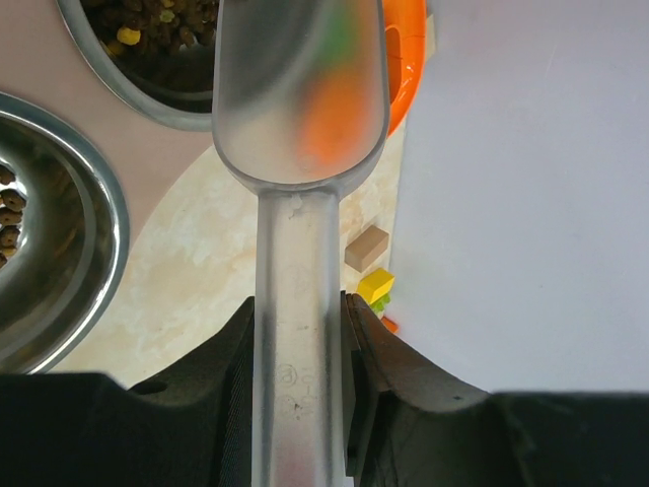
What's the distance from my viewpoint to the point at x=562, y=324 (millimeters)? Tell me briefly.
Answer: 482 millimeters from the camera.
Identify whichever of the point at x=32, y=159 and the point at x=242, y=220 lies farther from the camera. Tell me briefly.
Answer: It's the point at x=242, y=220.
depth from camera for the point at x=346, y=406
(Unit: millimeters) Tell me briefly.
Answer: Roughly 104 millimeters.
